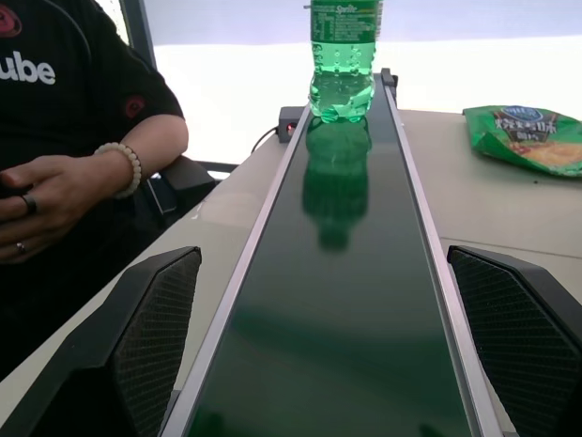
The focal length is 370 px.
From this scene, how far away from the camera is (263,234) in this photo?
19.4 cm

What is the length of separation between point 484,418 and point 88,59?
701 millimetres

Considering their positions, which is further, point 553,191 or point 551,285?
point 553,191

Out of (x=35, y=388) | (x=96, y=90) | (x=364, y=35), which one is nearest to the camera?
(x=35, y=388)

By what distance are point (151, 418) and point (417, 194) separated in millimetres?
195

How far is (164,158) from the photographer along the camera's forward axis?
634 millimetres

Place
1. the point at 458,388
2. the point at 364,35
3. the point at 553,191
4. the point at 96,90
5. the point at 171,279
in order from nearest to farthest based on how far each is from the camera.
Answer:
the point at 171,279, the point at 458,388, the point at 364,35, the point at 553,191, the point at 96,90

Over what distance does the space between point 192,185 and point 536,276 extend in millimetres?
585

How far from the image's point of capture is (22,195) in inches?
15.36

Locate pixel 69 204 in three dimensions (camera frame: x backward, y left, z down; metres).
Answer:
(-0.427, 0.257, -0.016)

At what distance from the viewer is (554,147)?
0.435m

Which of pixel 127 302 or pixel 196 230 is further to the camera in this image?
pixel 196 230

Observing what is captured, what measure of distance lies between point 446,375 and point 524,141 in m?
0.434

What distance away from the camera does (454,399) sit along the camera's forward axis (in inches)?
4.31

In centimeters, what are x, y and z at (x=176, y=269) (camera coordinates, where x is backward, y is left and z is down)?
(-8.7, 2.7, 1.2)

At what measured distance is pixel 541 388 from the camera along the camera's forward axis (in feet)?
0.215

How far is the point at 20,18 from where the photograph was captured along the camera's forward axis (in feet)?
1.677

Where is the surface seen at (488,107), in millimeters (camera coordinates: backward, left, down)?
(-526, -282, -159)

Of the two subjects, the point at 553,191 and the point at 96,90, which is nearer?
the point at 553,191

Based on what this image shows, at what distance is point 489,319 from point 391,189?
157 mm

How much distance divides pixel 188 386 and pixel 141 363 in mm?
60

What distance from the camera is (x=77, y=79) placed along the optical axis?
0.585m

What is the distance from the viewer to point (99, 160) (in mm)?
485
